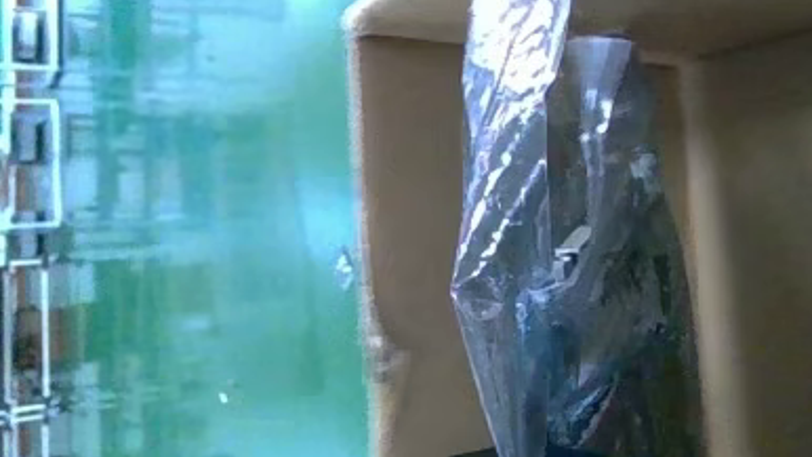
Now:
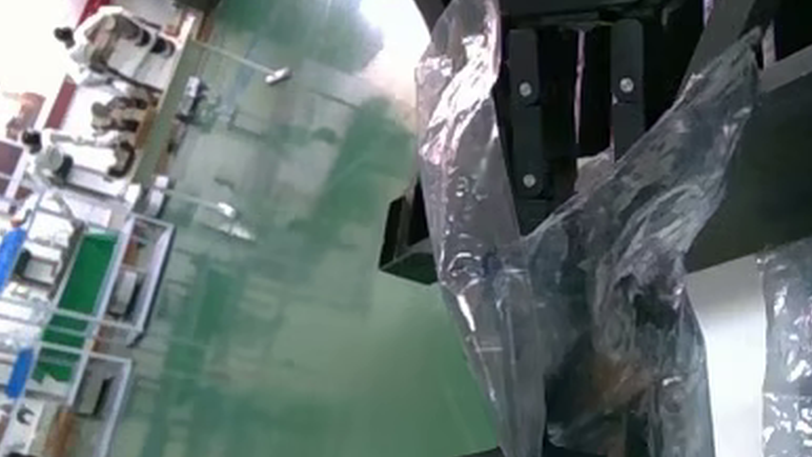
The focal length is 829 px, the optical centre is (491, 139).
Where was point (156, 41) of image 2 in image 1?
out of view
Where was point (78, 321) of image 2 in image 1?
out of view
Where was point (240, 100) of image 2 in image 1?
out of view
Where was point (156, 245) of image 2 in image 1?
out of view
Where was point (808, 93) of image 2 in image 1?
out of view
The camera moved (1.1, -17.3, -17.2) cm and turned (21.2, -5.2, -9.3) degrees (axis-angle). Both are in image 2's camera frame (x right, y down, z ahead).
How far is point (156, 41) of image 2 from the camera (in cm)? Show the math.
Same point in image 1: out of view, so can't triangulate
Depth by eye ≈ 460.4 cm
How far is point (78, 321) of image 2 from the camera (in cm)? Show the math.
Same point in image 1: out of view, so can't triangulate
Depth by eye ≈ 590.9 cm
